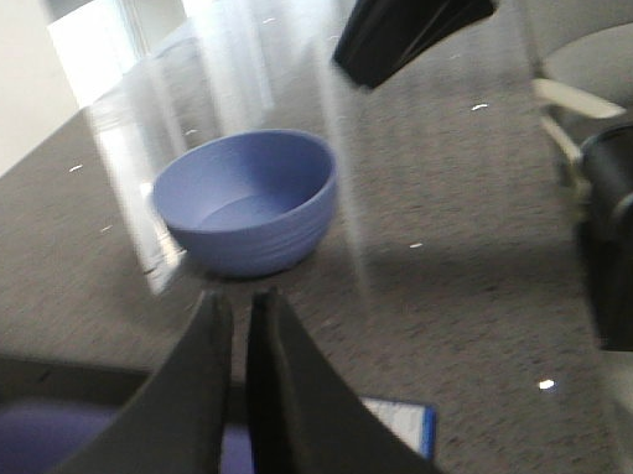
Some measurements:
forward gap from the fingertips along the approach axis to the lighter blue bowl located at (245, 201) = 37 centimetres.
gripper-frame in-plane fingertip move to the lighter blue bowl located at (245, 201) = Right 1 centimetre, down 14 centimetres.
